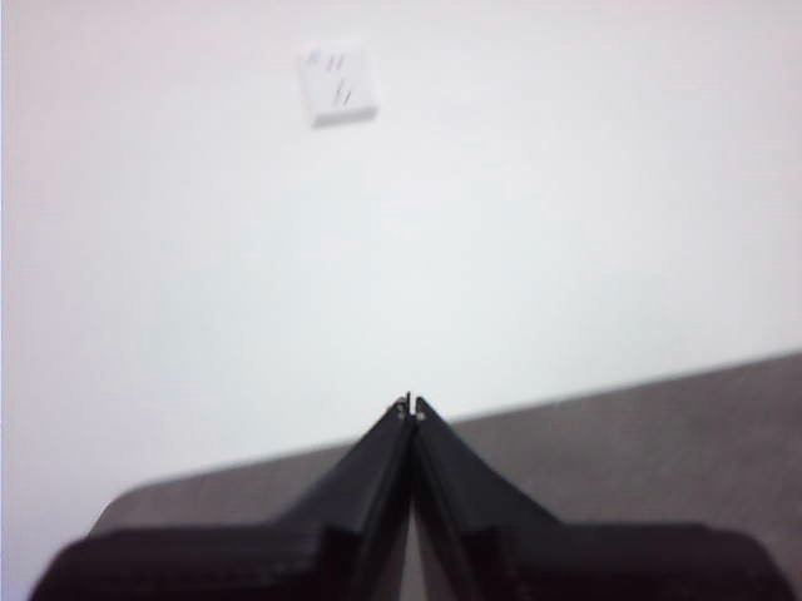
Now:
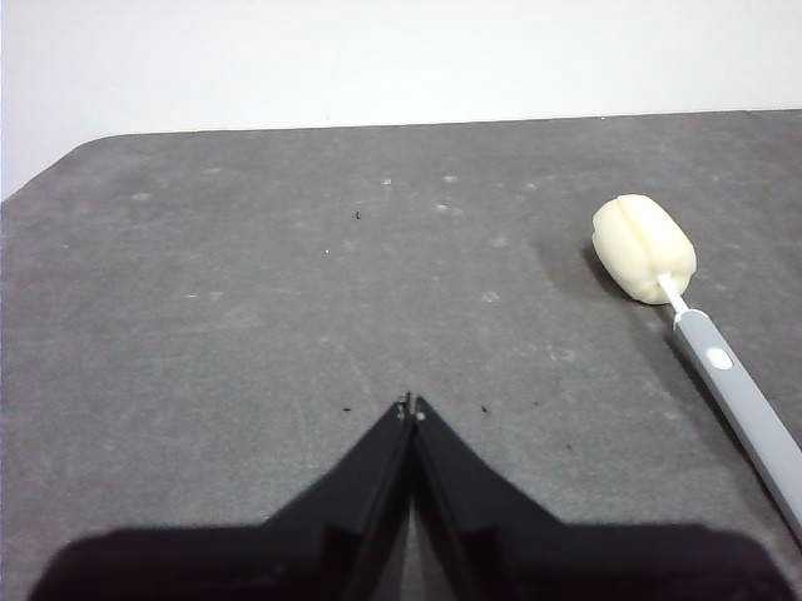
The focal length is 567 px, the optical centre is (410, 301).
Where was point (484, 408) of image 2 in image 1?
out of view
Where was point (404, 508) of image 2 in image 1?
on the gripper
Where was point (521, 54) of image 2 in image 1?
[467, 374]
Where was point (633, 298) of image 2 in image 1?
out of view
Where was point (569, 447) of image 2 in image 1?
out of view
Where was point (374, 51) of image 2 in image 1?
[346, 392]
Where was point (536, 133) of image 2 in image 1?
[493, 437]
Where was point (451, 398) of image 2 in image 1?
out of view
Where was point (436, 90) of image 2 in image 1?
hidden
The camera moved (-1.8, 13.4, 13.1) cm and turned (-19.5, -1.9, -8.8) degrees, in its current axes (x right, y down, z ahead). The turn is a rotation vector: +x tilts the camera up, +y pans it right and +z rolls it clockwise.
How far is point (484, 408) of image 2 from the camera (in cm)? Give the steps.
In image 1: out of view, so can't triangulate
Estimated depth ~ 29.4 cm
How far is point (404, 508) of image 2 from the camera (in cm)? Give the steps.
In image 1: it moves with the camera, so can't triangulate
Estimated depth ~ 11.6 cm
